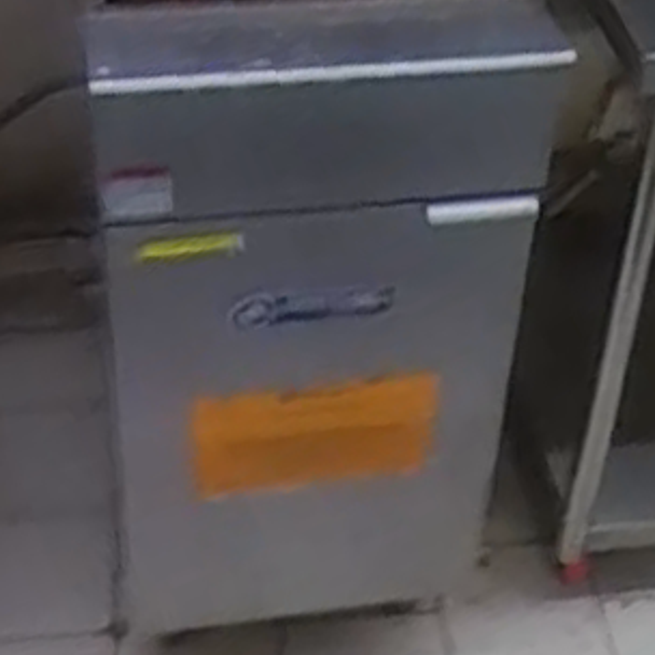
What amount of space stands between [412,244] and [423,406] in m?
0.219

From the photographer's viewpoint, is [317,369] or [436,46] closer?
[436,46]

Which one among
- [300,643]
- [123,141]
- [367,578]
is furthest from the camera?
[300,643]

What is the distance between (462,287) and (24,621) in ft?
2.718

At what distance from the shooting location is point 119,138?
1.150m

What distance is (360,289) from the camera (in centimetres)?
129.6

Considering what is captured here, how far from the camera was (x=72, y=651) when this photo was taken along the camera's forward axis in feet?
5.840

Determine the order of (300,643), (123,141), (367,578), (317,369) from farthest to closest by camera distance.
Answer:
1. (300,643)
2. (367,578)
3. (317,369)
4. (123,141)

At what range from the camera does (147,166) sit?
3.849 ft

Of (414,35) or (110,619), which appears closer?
(414,35)

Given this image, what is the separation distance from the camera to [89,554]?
6.263 ft

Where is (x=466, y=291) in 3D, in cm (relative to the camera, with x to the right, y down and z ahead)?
(13.4, -3.5, 132.3)

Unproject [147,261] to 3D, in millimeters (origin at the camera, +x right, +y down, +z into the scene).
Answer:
(-163, -60, 1243)

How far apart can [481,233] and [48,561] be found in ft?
2.981

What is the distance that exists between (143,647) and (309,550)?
1.064 ft

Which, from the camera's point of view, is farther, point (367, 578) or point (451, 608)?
point (451, 608)

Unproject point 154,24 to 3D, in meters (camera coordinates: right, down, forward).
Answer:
(-0.148, -0.259, 1.163)

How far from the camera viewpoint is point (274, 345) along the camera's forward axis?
4.351ft

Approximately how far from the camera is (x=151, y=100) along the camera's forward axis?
1.126 m

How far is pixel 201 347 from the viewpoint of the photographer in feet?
4.304

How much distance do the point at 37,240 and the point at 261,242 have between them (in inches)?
53.62

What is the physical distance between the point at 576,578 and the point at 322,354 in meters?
0.634

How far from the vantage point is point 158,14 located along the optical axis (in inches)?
45.94
